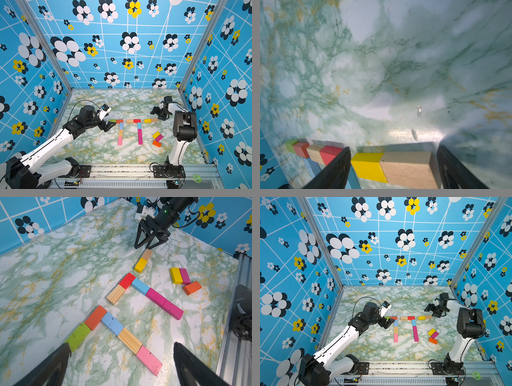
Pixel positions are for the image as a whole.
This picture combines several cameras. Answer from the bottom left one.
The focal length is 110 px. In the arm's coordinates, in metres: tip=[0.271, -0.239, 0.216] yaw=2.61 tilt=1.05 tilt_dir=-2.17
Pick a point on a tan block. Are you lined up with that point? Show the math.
Tan block: at (147, 254)
Spot straight below the gripper: (110, 357)
Offset right in the picture ≈ 0.134 m
Offset up in the picture ≈ 0.331 m
Picture right, in the arm's axes = (cos(yaw), sin(yaw)) = (cos(2.61), sin(2.61)) = (-0.862, 0.507)
Picture up, in the arm's axes = (-sin(yaw), cos(yaw)) = (-0.507, -0.862)
Move = offset right × picture right + offset up × picture up = 0.134 × (-0.862, 0.507) + 0.331 × (-0.507, -0.862) = (-0.283, -0.217) m
New position = tip + move = (0.271, -0.239) + (-0.283, -0.217) = (-0.012, -0.456) m
Length of the move = √((-0.283)² + (-0.217)²) = 0.357 m
Lined up (within 0.02 m)? 0.357 ≥ 0.02, so no
